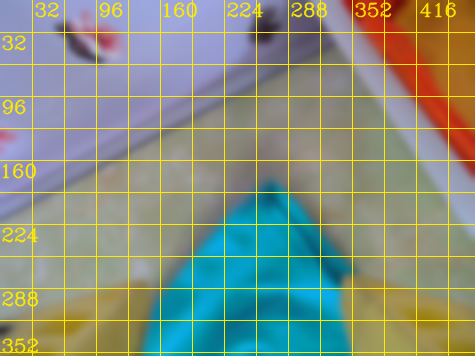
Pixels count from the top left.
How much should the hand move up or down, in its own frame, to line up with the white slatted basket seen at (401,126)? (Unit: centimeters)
up 3.9
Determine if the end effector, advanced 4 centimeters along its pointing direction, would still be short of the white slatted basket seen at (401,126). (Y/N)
Y
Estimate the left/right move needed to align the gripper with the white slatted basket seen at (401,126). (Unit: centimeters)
right 7.2
